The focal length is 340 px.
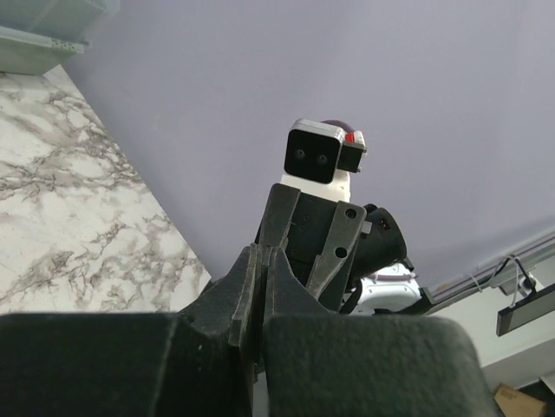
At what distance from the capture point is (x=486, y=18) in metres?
0.65

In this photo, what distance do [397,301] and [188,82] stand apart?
0.60 m

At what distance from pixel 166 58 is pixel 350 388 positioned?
818 mm

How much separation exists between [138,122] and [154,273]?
35.6 centimetres

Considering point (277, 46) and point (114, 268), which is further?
point (277, 46)

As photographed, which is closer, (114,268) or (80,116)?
(114,268)

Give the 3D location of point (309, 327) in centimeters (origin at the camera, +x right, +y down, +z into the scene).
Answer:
(0.3, 1.1, 3.3)

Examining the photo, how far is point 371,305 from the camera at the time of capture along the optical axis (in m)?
0.48

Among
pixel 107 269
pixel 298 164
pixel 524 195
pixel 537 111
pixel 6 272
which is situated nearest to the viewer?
pixel 298 164

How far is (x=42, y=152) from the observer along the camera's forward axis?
1.776 ft

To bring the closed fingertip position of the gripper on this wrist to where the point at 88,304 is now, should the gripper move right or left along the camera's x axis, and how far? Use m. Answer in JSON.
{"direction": "left", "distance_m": 0.261}

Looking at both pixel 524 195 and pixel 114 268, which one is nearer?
pixel 114 268

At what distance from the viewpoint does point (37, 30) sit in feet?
1.63

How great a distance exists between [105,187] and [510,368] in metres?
3.05

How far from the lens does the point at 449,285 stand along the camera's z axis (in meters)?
0.79

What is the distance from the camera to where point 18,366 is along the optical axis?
1.21 inches

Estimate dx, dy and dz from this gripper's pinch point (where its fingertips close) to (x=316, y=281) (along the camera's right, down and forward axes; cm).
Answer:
(2.9, 2.3, 5.6)

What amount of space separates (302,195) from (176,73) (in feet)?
2.00

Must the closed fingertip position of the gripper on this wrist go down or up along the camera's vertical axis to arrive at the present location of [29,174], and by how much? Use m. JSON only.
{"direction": "up", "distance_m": 0.076}

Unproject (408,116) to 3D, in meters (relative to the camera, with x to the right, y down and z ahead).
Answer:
(0.268, -0.201, 0.710)

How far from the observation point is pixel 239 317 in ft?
0.24

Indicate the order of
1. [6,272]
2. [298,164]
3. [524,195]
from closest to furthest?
[298,164] < [6,272] < [524,195]

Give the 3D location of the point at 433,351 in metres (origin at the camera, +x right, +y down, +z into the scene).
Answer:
(0.014, 0.013, 0.032)

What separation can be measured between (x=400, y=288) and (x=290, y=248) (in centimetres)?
30.3

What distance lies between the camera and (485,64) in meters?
0.67

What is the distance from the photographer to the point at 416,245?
2.570ft

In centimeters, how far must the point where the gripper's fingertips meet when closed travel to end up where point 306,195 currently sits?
11.1
